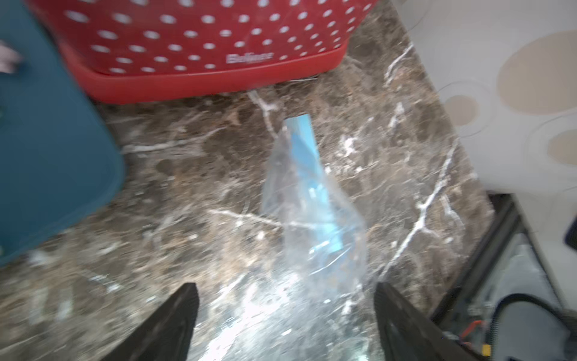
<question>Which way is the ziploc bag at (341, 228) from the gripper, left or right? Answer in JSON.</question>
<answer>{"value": "right"}</answer>
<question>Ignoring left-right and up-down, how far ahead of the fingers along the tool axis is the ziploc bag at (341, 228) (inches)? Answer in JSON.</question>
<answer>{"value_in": 5.6}</answer>
